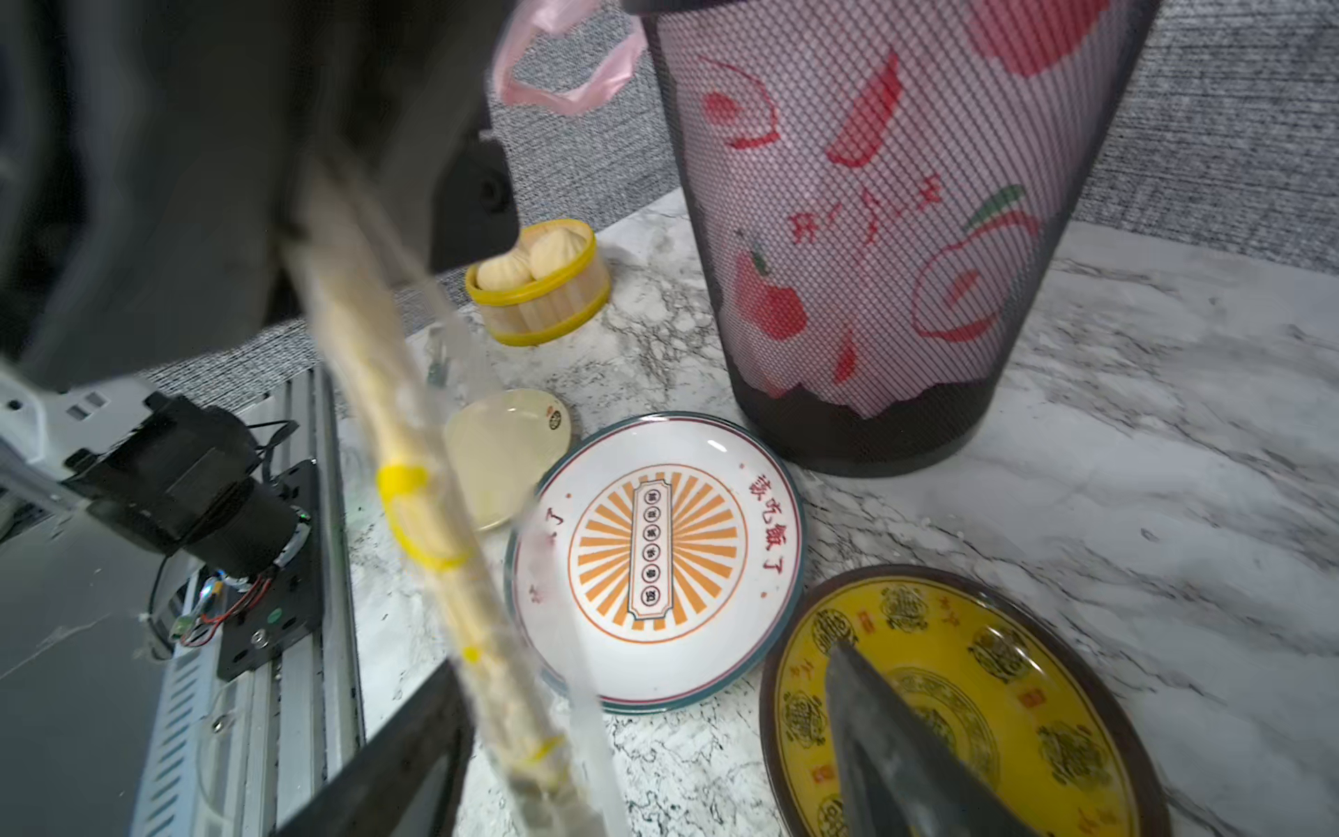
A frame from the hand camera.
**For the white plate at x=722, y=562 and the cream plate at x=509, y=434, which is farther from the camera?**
the cream plate

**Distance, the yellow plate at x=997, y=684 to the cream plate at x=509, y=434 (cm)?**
38.6 cm

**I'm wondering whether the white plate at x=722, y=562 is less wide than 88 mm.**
no

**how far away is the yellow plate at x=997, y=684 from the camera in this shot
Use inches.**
8.8 in

